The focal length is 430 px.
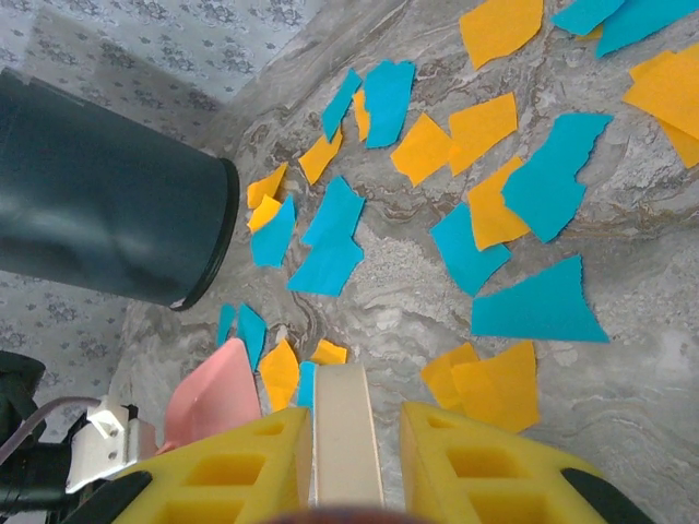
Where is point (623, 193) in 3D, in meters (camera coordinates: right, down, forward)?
(0.139, -0.035, 0.216)

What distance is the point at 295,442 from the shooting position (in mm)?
76

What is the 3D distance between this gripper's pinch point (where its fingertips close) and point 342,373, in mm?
12

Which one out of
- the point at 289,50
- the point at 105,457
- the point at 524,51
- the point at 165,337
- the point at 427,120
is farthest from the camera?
the point at 165,337

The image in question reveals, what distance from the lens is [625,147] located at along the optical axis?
22.2 cm

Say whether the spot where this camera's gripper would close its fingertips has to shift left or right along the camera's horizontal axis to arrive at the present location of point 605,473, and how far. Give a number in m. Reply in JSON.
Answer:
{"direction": "right", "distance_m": 0.114}

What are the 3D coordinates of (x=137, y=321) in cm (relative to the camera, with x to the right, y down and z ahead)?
(-37.4, 10.3, 74.2)

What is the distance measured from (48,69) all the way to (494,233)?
72.2 centimetres

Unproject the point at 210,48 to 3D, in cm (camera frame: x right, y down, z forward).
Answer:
(-19.8, -30.2, 59.7)

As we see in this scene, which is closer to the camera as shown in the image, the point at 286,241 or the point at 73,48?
the point at 286,241

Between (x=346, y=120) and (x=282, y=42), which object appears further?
(x=282, y=42)

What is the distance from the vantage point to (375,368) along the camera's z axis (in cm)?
30.8

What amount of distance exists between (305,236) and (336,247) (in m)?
0.055

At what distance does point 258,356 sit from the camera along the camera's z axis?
0.424 metres

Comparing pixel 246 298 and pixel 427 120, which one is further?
pixel 246 298

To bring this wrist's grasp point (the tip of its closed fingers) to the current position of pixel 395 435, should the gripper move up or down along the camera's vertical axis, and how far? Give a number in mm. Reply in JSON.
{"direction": "down", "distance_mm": 78}

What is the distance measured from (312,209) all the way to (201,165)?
215 mm

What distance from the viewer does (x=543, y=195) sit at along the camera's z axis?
0.808ft

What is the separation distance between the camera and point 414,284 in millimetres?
302

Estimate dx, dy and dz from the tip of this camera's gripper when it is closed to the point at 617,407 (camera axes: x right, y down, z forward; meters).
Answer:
(0.121, 0.031, 0.100)

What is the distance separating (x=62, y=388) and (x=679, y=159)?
894 millimetres

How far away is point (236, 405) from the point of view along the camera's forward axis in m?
0.426

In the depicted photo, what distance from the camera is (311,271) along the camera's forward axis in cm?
39.6

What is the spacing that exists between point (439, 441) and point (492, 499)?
0.014m

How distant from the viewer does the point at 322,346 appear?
0.354 meters

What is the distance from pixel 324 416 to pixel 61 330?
85.0 centimetres

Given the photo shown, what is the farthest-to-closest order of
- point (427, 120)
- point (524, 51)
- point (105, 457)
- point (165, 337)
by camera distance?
1. point (165, 337)
2. point (105, 457)
3. point (427, 120)
4. point (524, 51)
